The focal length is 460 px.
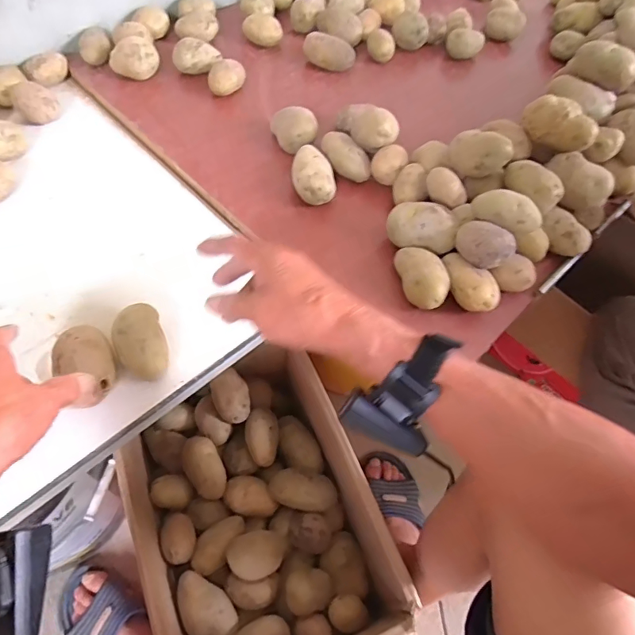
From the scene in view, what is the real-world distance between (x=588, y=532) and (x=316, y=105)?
679mm

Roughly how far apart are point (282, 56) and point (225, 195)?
0.354m

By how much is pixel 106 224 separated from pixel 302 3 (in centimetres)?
54.5

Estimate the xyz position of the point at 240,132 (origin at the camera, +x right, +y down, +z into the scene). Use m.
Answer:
(-0.114, -0.272, 0.681)

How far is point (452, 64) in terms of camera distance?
859 millimetres

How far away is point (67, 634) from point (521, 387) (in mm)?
731

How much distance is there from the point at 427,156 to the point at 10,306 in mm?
540

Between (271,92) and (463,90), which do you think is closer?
(271,92)

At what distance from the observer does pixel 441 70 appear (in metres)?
0.853

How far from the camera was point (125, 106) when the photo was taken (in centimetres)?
68.3

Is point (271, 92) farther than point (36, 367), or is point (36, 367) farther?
point (271, 92)

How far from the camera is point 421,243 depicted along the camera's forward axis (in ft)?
1.794

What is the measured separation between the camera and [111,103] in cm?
68.3

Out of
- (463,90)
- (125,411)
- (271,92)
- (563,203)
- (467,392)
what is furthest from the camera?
(463,90)

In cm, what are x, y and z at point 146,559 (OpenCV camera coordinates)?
(-19.8, 28.1, 53.4)

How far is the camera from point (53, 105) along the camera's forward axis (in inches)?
25.67

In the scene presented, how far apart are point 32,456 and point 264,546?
0.310 meters

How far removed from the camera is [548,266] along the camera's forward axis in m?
0.594

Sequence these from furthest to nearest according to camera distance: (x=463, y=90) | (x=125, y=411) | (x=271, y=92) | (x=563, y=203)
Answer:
(x=463, y=90)
(x=271, y=92)
(x=563, y=203)
(x=125, y=411)

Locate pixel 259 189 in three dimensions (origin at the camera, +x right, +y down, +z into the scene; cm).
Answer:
(-7.8, -17.1, 61.6)

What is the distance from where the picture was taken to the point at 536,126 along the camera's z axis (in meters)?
0.589

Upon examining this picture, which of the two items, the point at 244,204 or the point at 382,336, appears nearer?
the point at 382,336

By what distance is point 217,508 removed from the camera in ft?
2.257
